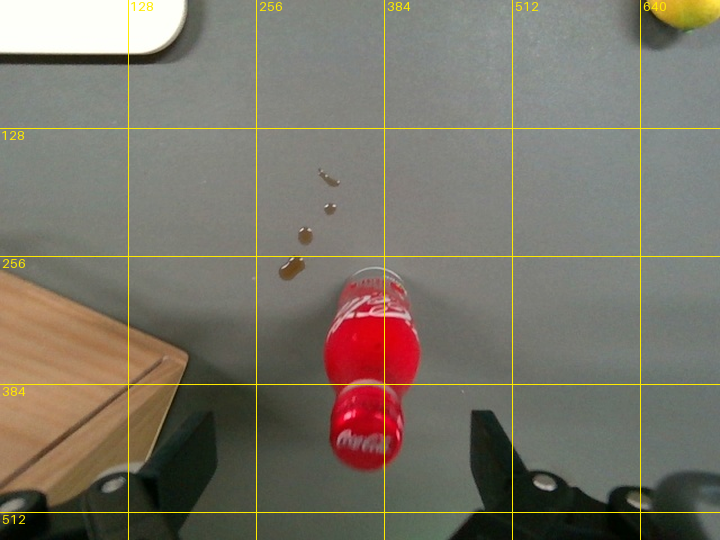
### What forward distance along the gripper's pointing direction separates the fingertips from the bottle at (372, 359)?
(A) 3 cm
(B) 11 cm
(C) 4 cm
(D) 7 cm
C

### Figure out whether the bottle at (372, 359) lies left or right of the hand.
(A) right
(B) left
A

